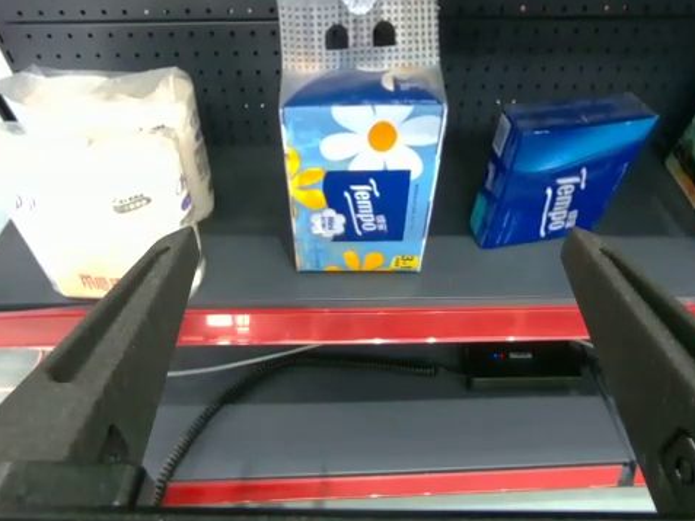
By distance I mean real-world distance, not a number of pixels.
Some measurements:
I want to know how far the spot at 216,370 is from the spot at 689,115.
Close to 84.3 cm.

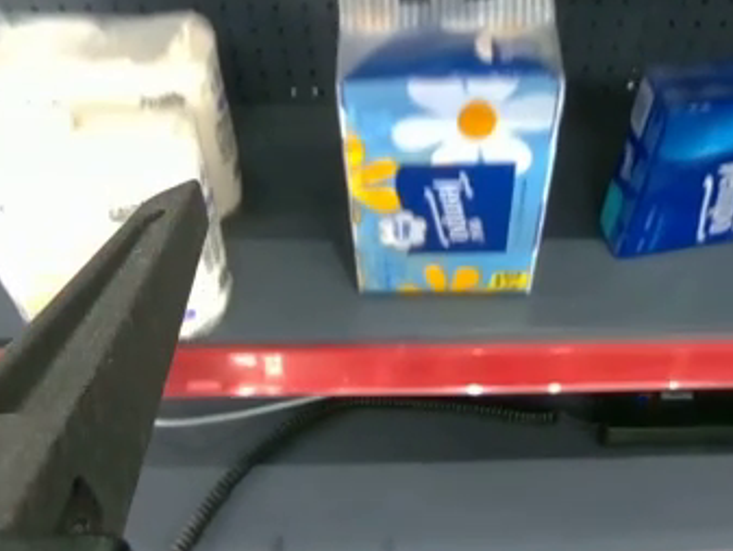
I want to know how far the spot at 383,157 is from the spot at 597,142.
Close to 29.7 cm.

